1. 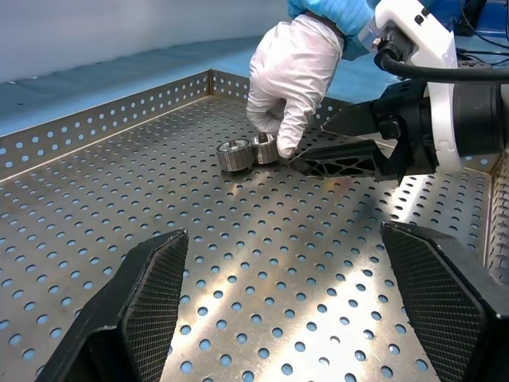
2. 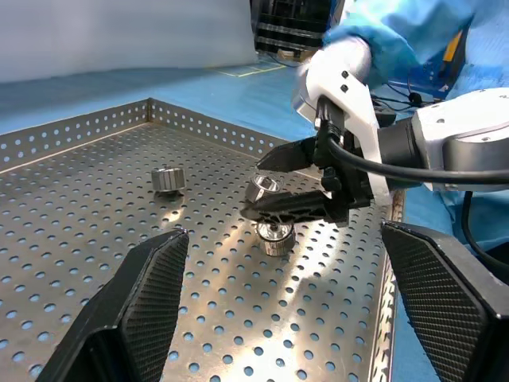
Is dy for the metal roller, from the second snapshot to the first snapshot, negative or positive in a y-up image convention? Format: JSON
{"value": "positive"}
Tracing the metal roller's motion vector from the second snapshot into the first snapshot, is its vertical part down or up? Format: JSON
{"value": "up"}
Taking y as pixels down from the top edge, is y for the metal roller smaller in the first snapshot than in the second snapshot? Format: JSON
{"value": "yes"}
